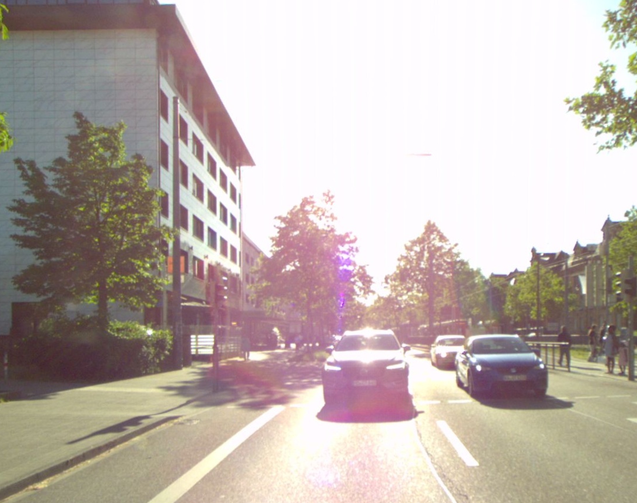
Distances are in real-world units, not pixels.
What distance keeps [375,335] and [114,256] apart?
410 inches

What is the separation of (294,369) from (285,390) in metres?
9.11

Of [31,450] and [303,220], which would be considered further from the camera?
[303,220]

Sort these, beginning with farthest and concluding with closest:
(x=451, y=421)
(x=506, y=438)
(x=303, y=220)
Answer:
(x=303, y=220) → (x=451, y=421) → (x=506, y=438)

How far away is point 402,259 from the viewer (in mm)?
57311

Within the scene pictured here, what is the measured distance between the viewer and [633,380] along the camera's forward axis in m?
13.8

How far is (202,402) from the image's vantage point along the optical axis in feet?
42.7

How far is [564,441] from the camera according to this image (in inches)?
288

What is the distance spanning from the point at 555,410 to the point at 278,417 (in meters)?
5.65

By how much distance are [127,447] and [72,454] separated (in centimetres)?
88

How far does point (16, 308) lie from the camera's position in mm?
32536

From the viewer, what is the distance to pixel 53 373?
679 inches

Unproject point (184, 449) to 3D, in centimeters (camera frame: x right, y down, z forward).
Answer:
(-203, 299, 780)

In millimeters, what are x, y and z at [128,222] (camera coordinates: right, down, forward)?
(-6792, -937, 20043)

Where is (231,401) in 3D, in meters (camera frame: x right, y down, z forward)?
(-2.25, 3.91, 13.59)

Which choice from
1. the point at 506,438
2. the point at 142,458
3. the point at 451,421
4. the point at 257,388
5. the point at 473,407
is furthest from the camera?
the point at 257,388

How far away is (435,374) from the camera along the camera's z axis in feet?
64.9

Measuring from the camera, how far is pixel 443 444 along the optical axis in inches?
294

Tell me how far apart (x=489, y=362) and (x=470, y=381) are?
0.65 m

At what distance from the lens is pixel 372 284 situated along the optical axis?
36023 mm

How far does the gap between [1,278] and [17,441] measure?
28212 millimetres

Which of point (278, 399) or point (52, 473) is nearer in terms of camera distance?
point (52, 473)

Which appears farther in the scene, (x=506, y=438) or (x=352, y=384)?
(x=352, y=384)
